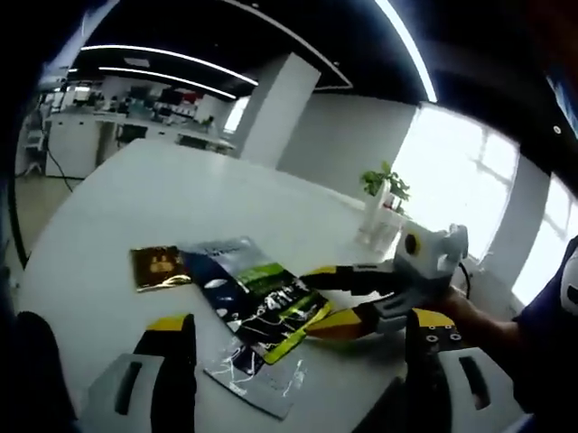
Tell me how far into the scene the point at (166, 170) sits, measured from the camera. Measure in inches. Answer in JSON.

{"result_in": 15.5}

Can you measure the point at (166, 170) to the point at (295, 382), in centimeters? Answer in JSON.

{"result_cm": 51.1}

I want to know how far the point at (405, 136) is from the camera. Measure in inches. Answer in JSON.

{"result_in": 88.8}

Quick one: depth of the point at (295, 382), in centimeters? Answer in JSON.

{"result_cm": 10.8}

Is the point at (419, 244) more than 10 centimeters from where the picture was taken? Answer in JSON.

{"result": true}

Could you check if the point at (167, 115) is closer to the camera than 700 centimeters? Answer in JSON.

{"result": true}

